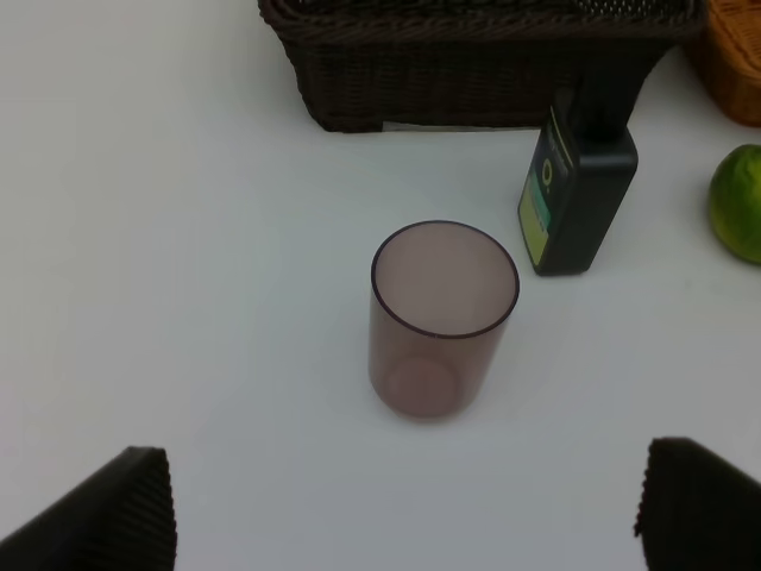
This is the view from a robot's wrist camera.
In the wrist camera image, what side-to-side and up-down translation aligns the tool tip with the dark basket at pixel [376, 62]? 8 millimeters left, 24 millimeters up
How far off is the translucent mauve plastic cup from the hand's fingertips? about 264 millimeters
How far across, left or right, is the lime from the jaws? 229 millimeters right
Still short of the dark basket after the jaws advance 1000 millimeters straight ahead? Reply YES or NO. NO
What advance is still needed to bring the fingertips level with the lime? about 366 millimeters
